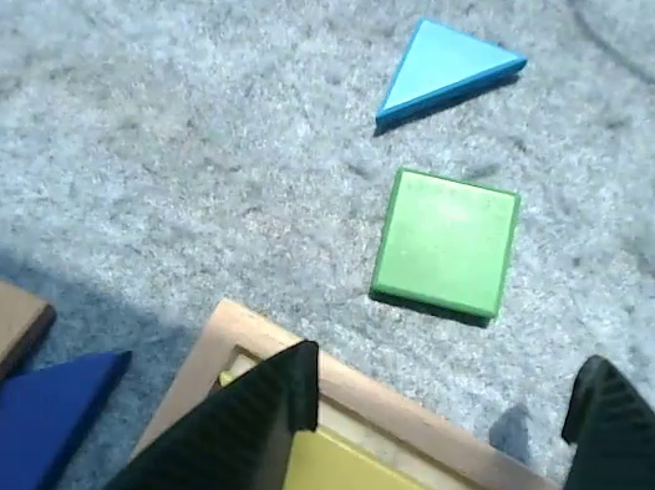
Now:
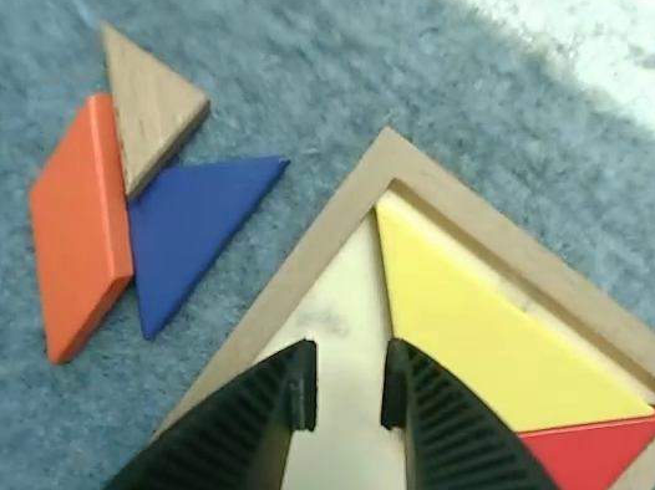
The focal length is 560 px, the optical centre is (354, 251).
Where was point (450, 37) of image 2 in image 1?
[271, 214]
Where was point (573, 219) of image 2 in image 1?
[420, 364]
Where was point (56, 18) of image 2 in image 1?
out of view
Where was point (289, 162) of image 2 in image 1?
[133, 352]
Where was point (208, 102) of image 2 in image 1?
[49, 308]
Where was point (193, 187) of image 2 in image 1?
[33, 394]
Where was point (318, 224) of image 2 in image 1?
[159, 412]
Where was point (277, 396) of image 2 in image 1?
on the gripper
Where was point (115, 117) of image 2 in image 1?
out of view
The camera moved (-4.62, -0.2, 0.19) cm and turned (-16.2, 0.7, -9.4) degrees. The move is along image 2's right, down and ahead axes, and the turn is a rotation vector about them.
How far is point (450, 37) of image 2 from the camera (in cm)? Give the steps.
In image 1: (271, 214)
Lens distortion: small
Corrected for the turn = (271, 214) rotated by (16.2, -0.7, 9.4) degrees = (280, 33)
Shift in x = 280 - 450 = -170 px
Pixels from centre = 280 - 354 = -74 px
Depth = (focal length * move right - pixels from centre * move ahead) / shift = (560 * (-4.62) - (-74) * 0.19) / (-170) = (-2587.2 - (-14.06)) / (-170) = -2573.14 / (-170) = 15.1 cm
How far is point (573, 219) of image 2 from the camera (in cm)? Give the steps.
In image 1: (420, 364)
Lens distortion: small
Corrected for the turn = (420, 364) rotated by (16.2, -0.7, 9.4) degrees = (406, 213)
Shift in x = 406 - 573 = -167 px
Pixels from centre = 406 - 354 = 52 px
Depth = (focal length * move right - pixels from centre * move ahead) / shift = (560 * (-4.62) - 52 * 0.19) / (-167) = (-2587.2 - 9.88) / (-167) = -2597.08 / (-167) = 15.6 cm
